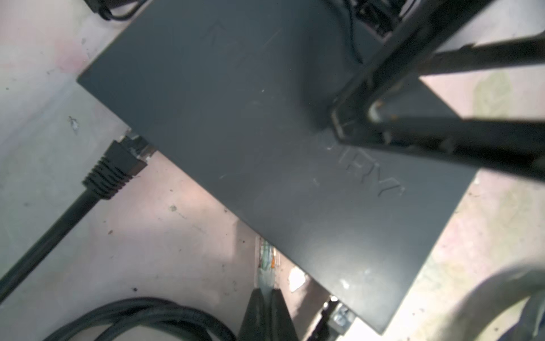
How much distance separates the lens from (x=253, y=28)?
0.090 metres

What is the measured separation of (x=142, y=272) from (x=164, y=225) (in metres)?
0.023

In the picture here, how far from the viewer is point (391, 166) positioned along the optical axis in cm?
9.2

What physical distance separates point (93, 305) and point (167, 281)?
35 millimetres

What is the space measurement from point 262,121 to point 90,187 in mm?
75

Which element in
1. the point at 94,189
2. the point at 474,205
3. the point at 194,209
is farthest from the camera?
the point at 474,205

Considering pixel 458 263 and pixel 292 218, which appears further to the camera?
pixel 458 263

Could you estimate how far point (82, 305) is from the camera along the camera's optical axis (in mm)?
91

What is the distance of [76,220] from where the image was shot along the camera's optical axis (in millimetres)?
78

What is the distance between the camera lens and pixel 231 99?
0.087 meters

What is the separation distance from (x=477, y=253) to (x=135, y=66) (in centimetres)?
21.5

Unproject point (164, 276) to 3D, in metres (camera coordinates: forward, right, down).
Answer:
(0.096, -0.051, 0.044)

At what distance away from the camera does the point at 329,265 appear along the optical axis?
0.272 feet

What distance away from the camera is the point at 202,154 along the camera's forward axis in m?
0.084

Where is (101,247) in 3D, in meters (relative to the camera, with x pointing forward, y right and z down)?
(0.094, -0.081, 0.029)

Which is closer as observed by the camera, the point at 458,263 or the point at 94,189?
the point at 94,189

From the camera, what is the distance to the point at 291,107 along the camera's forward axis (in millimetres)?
89

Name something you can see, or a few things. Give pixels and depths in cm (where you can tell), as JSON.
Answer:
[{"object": "seated black plug", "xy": [118, 165], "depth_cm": 8.0}, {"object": "clear plug", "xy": [266, 256]}, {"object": "grey cable", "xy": [266, 283]}]
